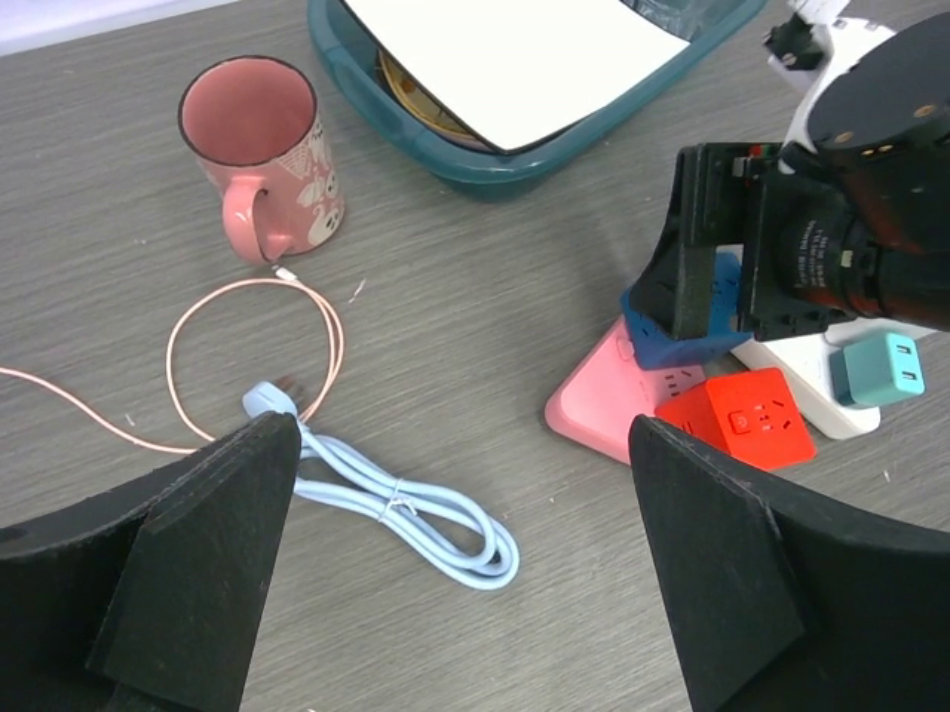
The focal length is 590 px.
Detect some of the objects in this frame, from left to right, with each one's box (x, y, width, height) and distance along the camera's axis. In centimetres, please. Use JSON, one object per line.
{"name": "pink mug", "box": [178, 56, 166, 208], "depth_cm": 39.9}
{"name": "light blue cable", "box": [242, 381, 278, 209], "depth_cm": 37.0}
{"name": "teal plastic bin", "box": [307, 0, 459, 202], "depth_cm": 42.4}
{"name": "white board", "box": [343, 0, 346, 151], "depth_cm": 43.3}
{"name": "pink block", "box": [545, 319, 160, 145], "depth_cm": 38.6}
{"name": "red block", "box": [656, 368, 160, 102], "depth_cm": 33.8}

